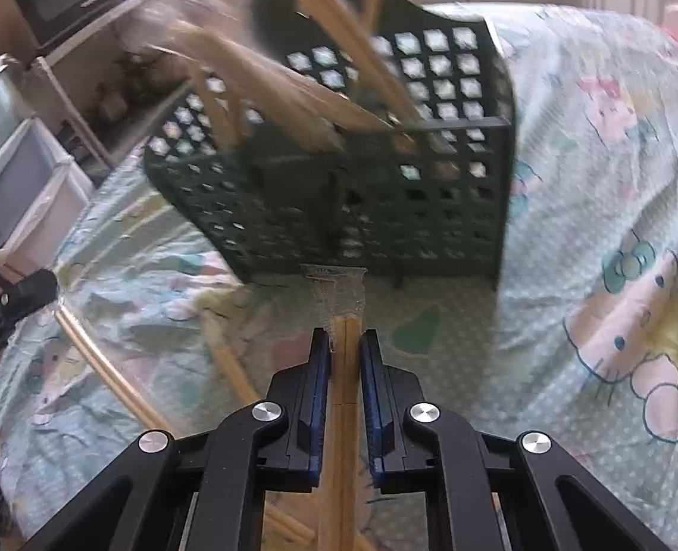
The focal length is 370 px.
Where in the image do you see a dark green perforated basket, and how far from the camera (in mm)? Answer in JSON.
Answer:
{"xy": [407, 193], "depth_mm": 152}

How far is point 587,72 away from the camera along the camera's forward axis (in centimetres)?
26.3

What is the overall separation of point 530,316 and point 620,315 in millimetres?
54

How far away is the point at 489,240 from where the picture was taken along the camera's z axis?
0.166m

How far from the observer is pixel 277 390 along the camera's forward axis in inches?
3.66

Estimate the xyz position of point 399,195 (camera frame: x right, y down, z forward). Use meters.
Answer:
(0.026, -0.035, 0.155)

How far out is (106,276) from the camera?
30.4cm

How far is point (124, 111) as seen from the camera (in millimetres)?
980

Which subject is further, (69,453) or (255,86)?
(69,453)

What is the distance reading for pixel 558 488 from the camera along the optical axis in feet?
0.185

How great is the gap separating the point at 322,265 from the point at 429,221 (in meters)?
0.080

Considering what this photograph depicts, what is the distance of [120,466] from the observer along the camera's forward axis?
0.058 meters

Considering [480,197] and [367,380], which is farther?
[480,197]

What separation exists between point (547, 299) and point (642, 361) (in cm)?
6.8

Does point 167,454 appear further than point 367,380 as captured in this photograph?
No

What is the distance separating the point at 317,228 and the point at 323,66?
8.9cm

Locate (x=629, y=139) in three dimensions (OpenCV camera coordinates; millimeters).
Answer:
(235, -105, 210)

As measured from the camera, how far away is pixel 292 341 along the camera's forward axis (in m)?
0.211
